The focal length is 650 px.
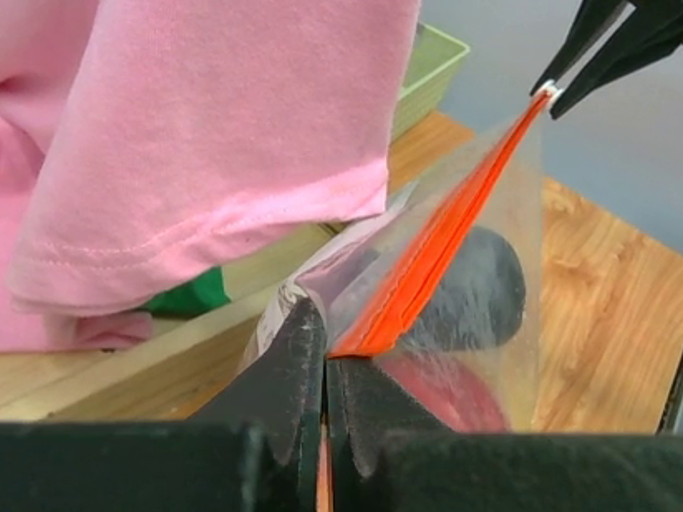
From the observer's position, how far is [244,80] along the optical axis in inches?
6.92

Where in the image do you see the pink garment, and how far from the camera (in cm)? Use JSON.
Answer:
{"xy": [201, 85], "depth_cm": 17.2}

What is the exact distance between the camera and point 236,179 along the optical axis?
0.20 m

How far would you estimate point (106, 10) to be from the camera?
0.16 metres

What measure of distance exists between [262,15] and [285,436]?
125mm

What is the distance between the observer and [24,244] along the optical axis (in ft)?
0.64

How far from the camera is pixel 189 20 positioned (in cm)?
16.0

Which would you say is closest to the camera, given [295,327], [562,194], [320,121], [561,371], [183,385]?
[295,327]

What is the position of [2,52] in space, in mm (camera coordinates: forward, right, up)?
(394, -212, 127)

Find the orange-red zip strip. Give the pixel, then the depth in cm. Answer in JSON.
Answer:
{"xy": [436, 242], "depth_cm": 14.1}

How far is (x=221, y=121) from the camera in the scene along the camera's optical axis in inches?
7.11

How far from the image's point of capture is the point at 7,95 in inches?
17.32

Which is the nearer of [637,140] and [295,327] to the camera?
[295,327]

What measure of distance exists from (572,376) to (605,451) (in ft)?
1.66

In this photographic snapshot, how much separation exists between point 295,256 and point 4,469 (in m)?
0.47

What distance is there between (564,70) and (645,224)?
539mm

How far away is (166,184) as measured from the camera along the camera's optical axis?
186mm

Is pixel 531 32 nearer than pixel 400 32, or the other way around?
pixel 400 32

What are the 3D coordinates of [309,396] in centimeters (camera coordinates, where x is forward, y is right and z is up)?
(9.1, -0.5, -2.0)
